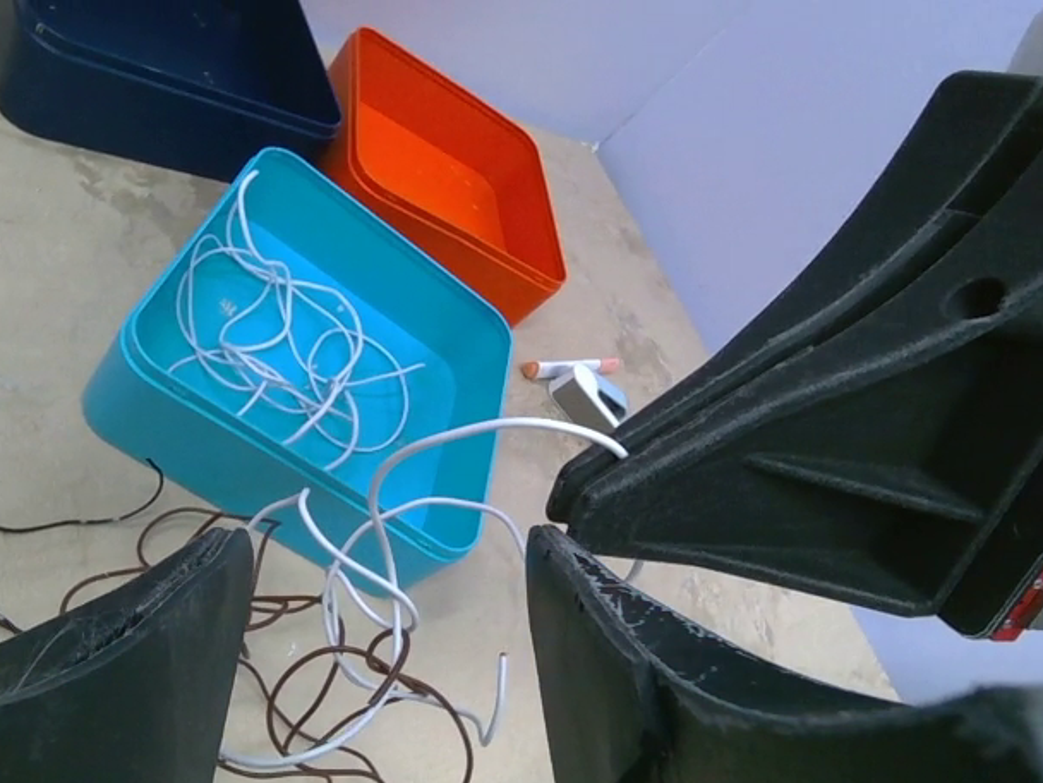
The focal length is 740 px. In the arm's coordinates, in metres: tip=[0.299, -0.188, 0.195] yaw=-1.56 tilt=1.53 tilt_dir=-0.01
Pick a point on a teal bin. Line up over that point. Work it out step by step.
Teal bin: pixel (163, 416)
Going straight down, the gripper lands at: (106, 754)
Gap right in the image ≈ -0.022 m (measured parallel to the ground, though from here the point appears right of the landing spot)
Gap up in the image ≈ 0.118 m
Image right, in the arm's axes = (cos(yaw), sin(yaw)) = (cos(-1.56), sin(-1.56)) = (0.011, -1.000)
Image up, in the arm's axes = (-sin(yaw), cos(yaw)) = (1.000, 0.011)
Move = gap right × image right + gap up × image up = -0.022 × (0.011, -1.000) + 0.118 × (1.000, 0.011) = (0.118, 0.023) m
Target = tip + move = (0.299, -0.188) + (0.118, 0.023) = (0.417, -0.165) m
Length of the move = √(0.118² + 0.023²) = 0.120 m
Lined up to begin with (within 0.02 m)? 0.120 ≥ 0.02, so no
